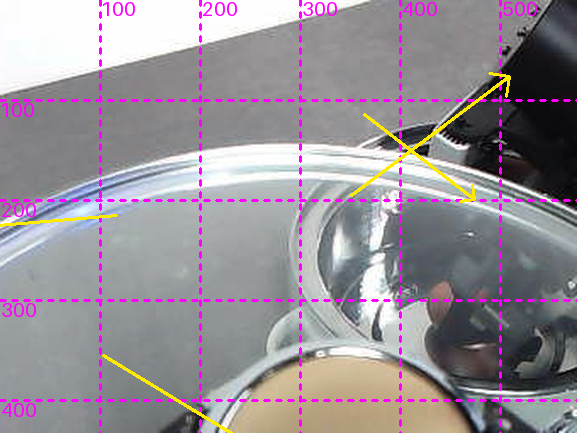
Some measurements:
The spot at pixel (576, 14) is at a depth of 35 cm.
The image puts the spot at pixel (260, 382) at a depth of 11 cm.
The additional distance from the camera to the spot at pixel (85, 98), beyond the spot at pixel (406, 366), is 76 cm.
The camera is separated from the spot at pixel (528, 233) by 20 cm.
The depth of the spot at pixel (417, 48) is 89 cm.
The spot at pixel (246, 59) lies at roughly 90 cm from the camera.
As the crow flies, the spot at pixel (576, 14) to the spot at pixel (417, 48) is 55 cm.
